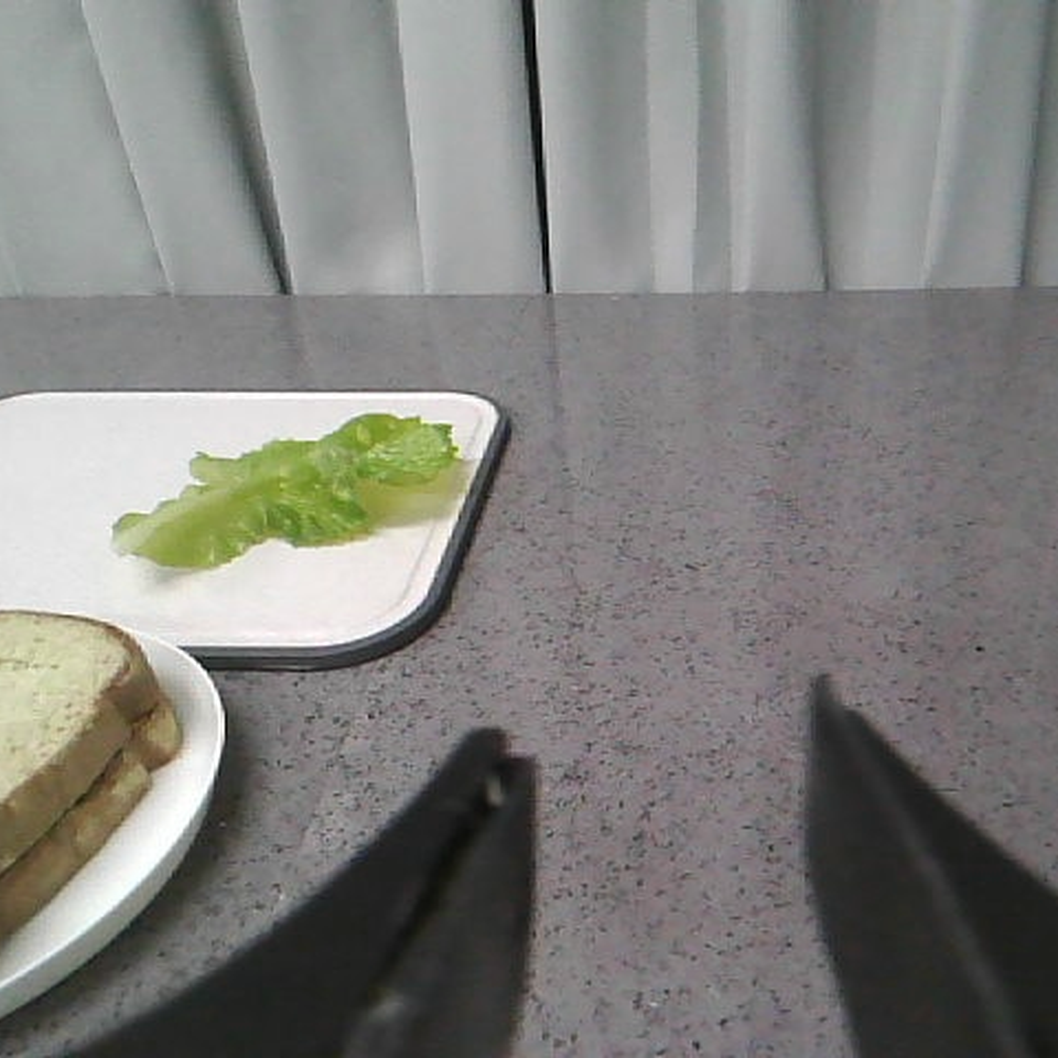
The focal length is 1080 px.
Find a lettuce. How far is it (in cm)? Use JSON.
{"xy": [287, 490], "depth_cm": 51.0}
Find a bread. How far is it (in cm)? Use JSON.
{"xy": [23, 704], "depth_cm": 35.2}
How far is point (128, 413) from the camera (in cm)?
62.1
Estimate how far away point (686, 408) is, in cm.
62.1
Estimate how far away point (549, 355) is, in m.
0.693
